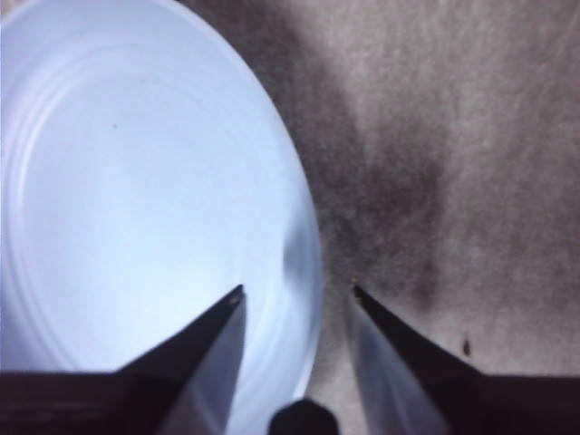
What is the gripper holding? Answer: Nothing that can be seen.
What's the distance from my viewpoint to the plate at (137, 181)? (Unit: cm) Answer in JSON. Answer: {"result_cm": 16.5}
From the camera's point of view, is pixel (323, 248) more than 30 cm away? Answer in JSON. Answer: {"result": false}
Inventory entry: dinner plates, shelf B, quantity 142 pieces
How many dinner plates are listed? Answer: The entry lists 142 pieces.
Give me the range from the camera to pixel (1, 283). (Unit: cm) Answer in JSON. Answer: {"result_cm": 18.7}
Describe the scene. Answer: A pale, round plate with a raised rim lies on a mottled brownish-grey surface, partly cut off at the left. Two blurry gripper fingers reach in from the bottom edge. A shadow falls on the surface to the right of the plate.
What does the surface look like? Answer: It is a mottled brownish-grey surface.
